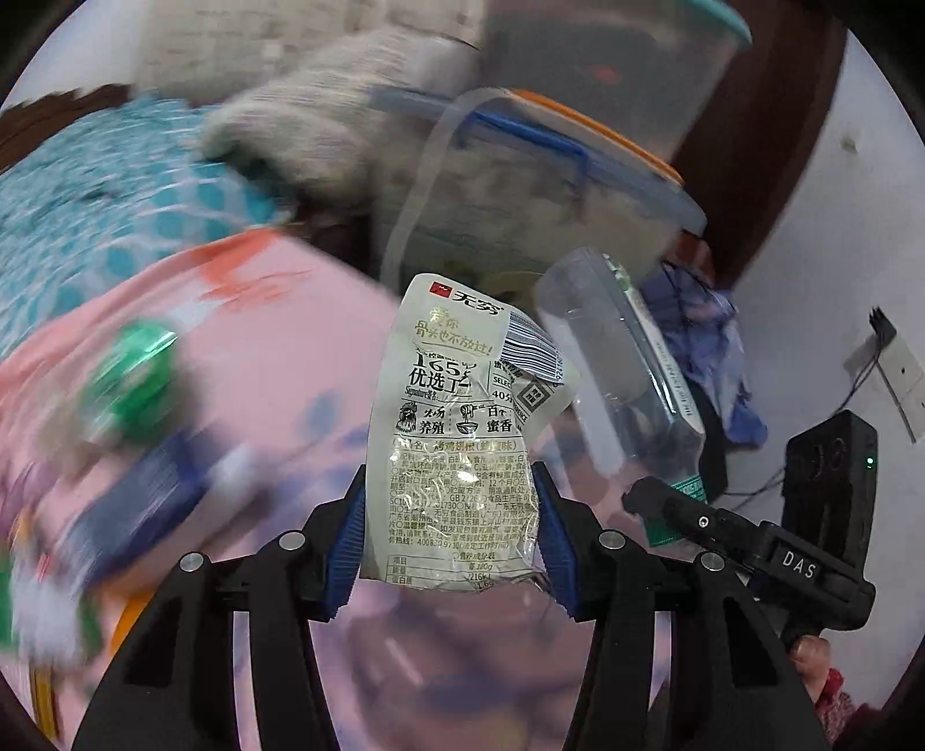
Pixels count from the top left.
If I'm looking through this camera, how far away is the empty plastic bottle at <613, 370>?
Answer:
18.6 centimeters
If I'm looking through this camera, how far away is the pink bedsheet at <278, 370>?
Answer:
25.2 centimeters
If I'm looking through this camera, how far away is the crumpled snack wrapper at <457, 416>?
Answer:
11.6 centimeters
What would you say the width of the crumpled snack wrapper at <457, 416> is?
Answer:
5.1 centimeters
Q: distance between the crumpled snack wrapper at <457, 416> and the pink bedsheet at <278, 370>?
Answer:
19.6 centimeters
